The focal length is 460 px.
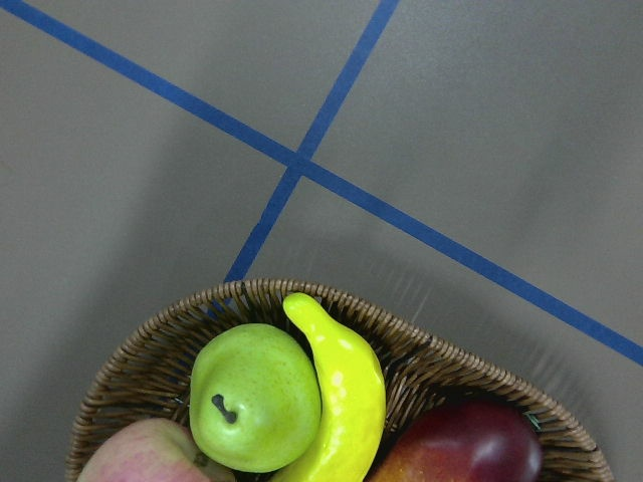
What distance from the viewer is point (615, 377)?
286mm

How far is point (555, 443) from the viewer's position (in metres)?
0.26

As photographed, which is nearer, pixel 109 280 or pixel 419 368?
pixel 419 368

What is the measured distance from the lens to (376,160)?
28.4 centimetres

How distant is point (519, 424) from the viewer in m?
0.24

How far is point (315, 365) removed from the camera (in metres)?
0.24

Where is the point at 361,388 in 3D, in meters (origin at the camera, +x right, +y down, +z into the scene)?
(0.020, 0.075, 0.235)

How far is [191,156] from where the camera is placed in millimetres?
287

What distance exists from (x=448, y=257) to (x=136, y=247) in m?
0.20

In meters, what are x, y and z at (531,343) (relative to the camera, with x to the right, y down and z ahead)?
(0.130, 0.065, 0.287)

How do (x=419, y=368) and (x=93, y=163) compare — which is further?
(x=93, y=163)

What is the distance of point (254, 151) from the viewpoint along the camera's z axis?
0.29 m

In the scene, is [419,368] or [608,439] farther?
[608,439]

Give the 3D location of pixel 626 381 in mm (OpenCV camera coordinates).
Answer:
(189, 88, 286)

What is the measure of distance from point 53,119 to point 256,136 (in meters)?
0.13

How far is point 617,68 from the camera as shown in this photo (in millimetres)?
278

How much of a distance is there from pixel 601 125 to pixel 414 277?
14.5cm

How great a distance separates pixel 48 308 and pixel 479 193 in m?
0.28

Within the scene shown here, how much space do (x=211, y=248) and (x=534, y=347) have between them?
21.0 centimetres

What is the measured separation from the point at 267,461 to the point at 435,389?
11.1 cm

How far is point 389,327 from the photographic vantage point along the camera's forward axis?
24.8 cm
